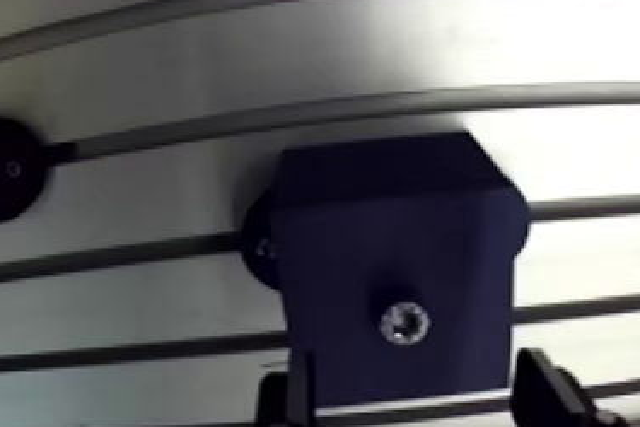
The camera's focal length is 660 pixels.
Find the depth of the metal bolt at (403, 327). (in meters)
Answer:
The depth is 0.205 m.
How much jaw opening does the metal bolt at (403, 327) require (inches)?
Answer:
Maybe 0.6 in.
